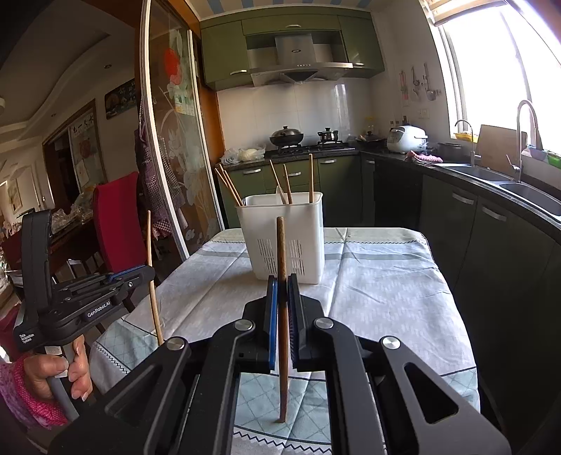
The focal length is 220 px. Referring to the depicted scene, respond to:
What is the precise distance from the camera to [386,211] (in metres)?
1.437

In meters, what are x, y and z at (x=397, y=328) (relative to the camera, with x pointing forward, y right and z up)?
(0.257, 0.172, -0.141)

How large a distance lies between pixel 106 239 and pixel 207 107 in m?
1.566

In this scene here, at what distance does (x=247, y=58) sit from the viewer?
58.10 inches

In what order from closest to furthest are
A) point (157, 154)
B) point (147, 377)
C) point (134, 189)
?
point (147, 377) < point (157, 154) < point (134, 189)

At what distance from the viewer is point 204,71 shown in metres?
1.496

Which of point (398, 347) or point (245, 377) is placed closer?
point (398, 347)

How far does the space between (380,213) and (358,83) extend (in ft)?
5.162

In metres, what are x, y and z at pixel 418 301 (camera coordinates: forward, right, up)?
(0.290, 0.232, -0.116)

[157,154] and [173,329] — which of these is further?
[157,154]

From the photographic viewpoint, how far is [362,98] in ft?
6.479

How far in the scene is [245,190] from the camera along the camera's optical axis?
1842 mm

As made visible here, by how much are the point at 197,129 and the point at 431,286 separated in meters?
1.726

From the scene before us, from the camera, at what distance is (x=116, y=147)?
2.063 metres

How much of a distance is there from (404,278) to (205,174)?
63.06 inches

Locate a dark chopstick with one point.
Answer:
[281,266]

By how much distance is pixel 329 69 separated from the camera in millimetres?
1544

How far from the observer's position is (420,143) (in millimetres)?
1249
